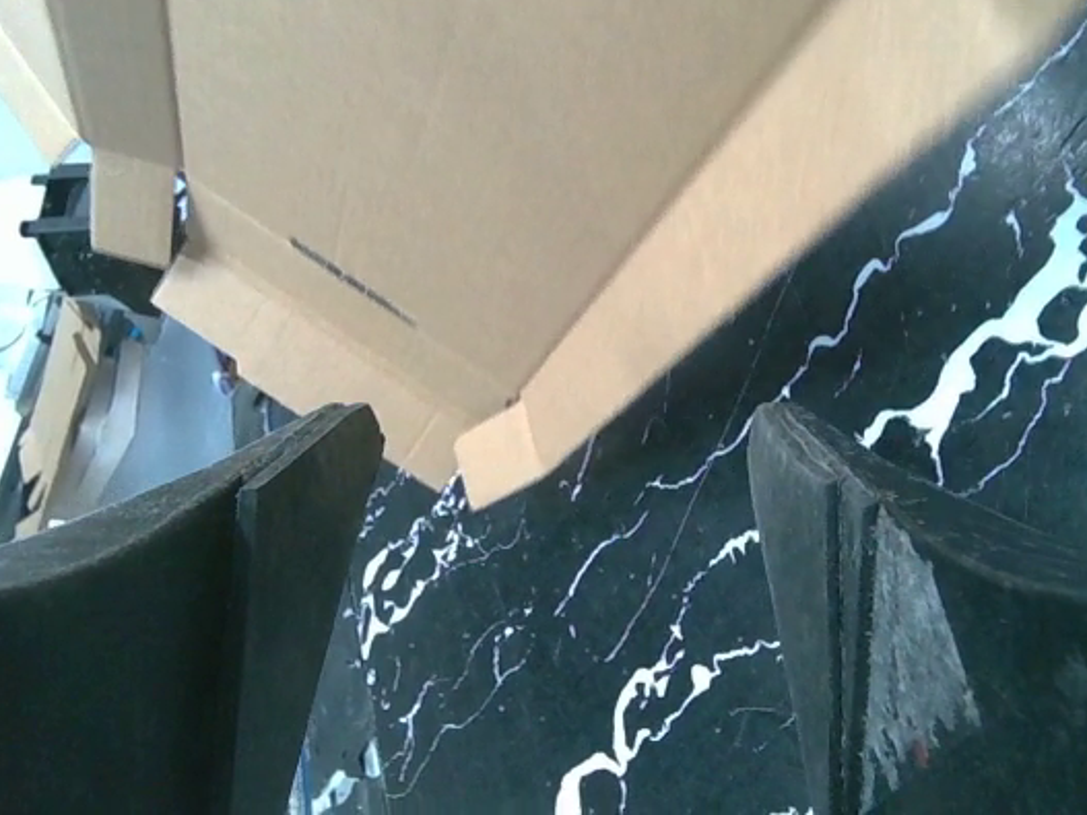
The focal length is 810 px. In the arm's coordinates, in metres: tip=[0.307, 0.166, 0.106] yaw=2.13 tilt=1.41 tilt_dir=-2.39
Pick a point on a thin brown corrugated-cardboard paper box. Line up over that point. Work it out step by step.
Thin brown corrugated-cardboard paper box: at (522, 93)
Where the gripper would land: (836, 496)
Offset right in the picture: about 0.014 m, ignoring height (the point only appears left of the landing spot because of the viewpoint)
Offset up in the picture: about 0.056 m
Picture right, in the arm's axes = (cos(yaw), sin(yaw)) = (cos(2.13), sin(2.13)) = (-0.531, 0.848)
Picture up, in the arm's axes = (-sin(yaw), cos(yaw)) = (-0.848, -0.531)
Move = offset right * picture right + offset up * picture up = 0.014 * (-0.531, 0.848) + 0.056 * (-0.848, -0.531) = (-0.055, -0.018) m
New position = tip + move = (0.307, 0.166) + (-0.055, -0.018) = (0.252, 0.148) m
Distance to move = sqrt((-0.055)^2 + (-0.018)^2) = 0.058 m
Lined up before moving (within 0.02 m)? 0.058 >= 0.02, so no
